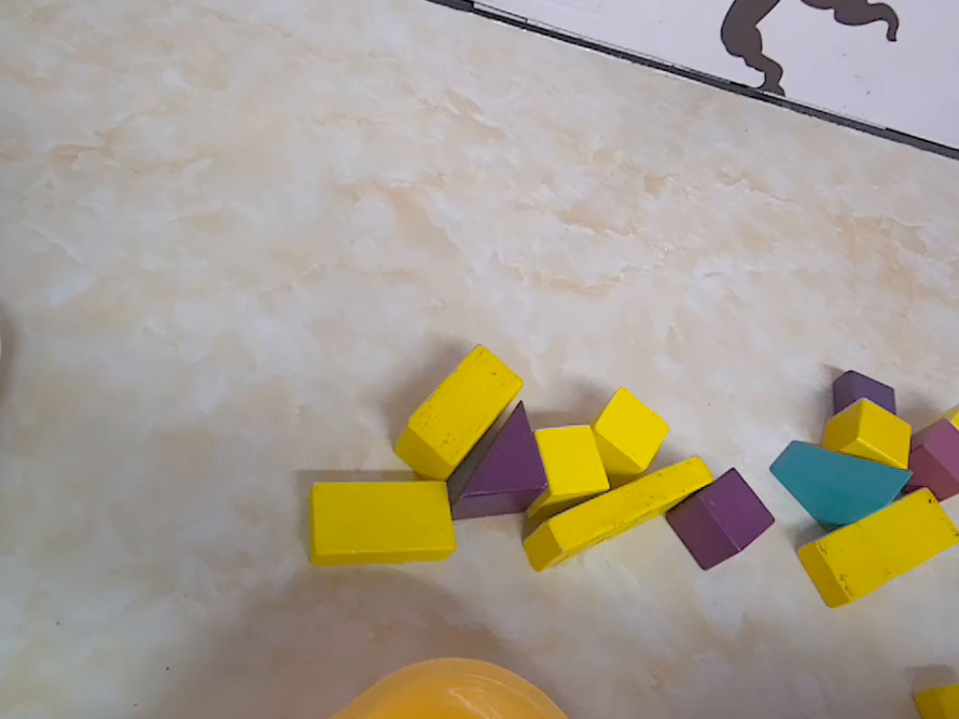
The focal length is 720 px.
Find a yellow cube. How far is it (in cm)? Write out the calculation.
Pixel: (383, 522)
Edges: (310, 524), (451, 519)
Size in the image = √((451 - 310)² + (524 - 519)²) = 141 px
Physical size ≈ 6.0 cm
Distance from the camera = focal length × physical size / size in the image = 720 × 6.0 / 141 = 30.6 cm
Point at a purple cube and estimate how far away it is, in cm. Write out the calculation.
Pixel: (720, 516)
Edges: (685, 544), (756, 494)
Size in the image = √((756 - 685)² + (544 - 494)²) = 87 px
Physical size ≈ 3.9 cm
Distance from the camera = focal length × physical size / size in the image = 720 × 3.9 / 87 = 32.3 cm
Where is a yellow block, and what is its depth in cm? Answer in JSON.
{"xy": [606, 516], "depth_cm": 31.6}
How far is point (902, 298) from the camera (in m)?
0.482
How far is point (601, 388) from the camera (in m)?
0.387
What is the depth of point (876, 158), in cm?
55.5
